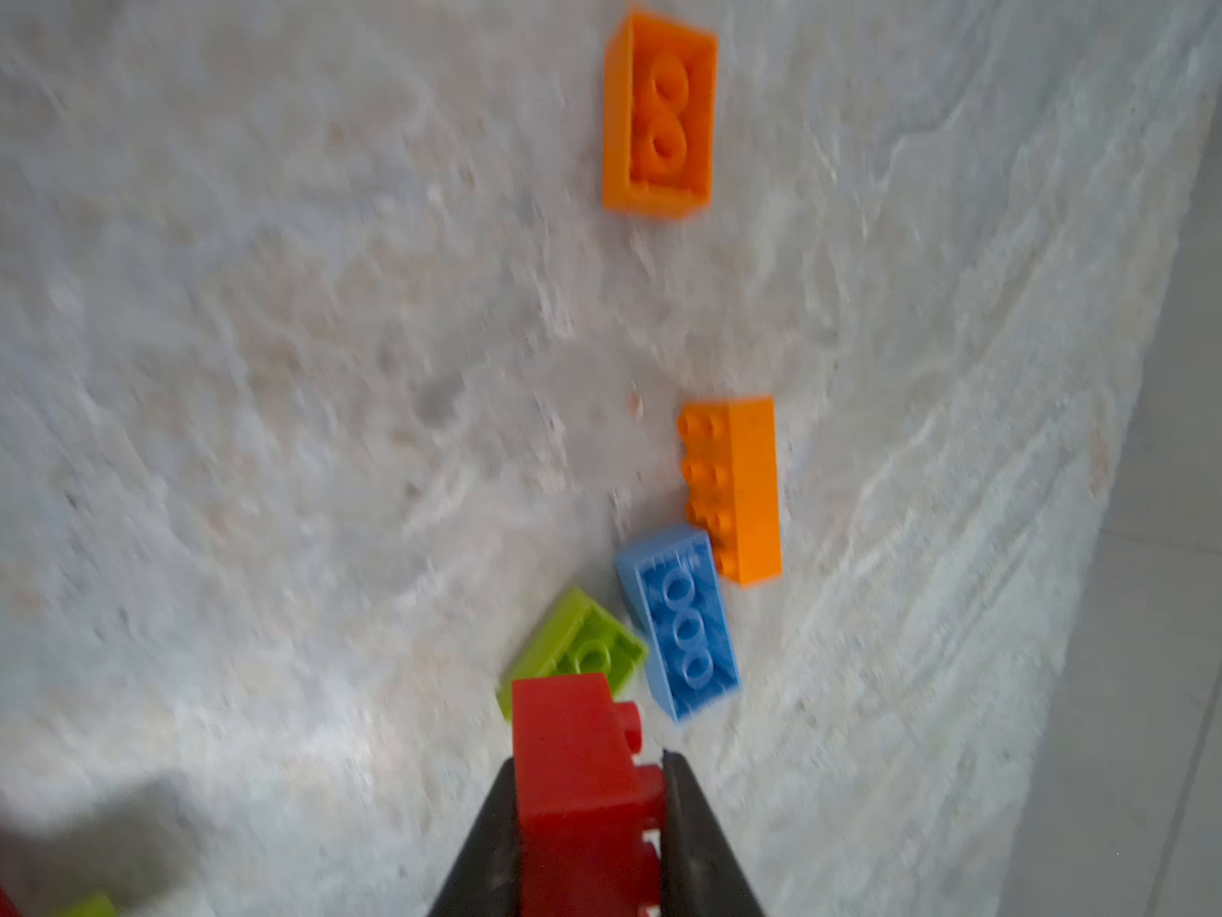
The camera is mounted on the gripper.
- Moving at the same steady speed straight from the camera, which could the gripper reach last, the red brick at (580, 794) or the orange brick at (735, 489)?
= the orange brick
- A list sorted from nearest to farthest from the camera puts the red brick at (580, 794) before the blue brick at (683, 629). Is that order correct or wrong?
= correct
